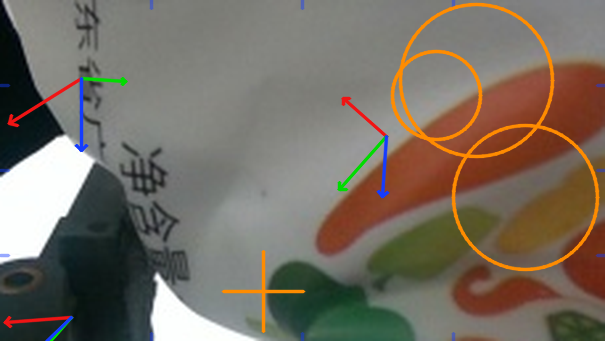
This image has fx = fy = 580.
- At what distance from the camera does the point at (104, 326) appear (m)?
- 0.08 m.
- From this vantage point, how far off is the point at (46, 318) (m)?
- 0.06 m.
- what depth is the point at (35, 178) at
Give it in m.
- 0.48 m.
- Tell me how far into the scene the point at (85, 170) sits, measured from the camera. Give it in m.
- 0.47 m.
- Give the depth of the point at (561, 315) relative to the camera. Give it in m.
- 0.06 m.
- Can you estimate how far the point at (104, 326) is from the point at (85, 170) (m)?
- 0.43 m.
